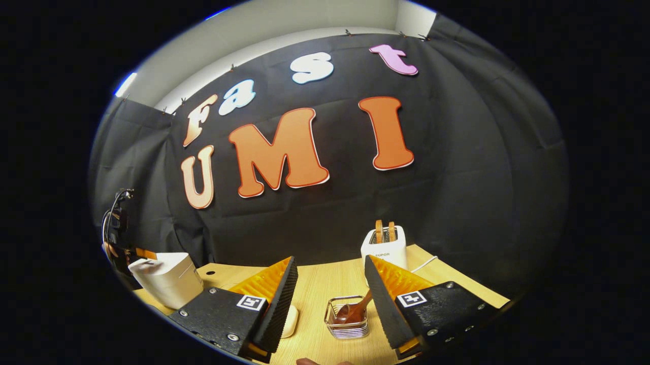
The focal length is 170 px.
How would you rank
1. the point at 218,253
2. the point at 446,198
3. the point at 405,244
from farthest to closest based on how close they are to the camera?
the point at 218,253 > the point at 446,198 > the point at 405,244

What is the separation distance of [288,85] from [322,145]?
38.3cm

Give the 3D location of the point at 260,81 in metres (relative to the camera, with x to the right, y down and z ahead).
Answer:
(-0.331, -0.586, 0.599)

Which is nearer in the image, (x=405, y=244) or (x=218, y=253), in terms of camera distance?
(x=405, y=244)

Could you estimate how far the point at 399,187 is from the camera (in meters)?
0.569

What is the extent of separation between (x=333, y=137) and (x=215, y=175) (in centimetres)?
53.5

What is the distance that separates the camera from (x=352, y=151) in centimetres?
56.3

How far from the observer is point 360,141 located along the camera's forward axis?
56.2 cm

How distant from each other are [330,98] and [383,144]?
294 mm

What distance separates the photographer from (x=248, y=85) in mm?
606

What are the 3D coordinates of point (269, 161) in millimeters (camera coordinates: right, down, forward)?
(-215, -103, 567)

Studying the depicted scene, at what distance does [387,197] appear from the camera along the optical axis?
57.4cm

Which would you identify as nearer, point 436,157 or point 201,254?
point 436,157

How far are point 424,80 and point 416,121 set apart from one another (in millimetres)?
319

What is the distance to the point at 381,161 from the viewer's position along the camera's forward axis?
560mm

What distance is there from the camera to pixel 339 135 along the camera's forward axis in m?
0.562

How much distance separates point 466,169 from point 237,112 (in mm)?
1023

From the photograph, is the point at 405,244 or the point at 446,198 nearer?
the point at 405,244

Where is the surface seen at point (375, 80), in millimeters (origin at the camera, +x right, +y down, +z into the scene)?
(211, -541, 565)

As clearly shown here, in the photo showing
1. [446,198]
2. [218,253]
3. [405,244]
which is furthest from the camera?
[218,253]

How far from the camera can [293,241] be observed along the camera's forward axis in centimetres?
60.4

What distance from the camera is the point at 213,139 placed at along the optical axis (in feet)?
1.946

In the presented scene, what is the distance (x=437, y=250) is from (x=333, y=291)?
489mm
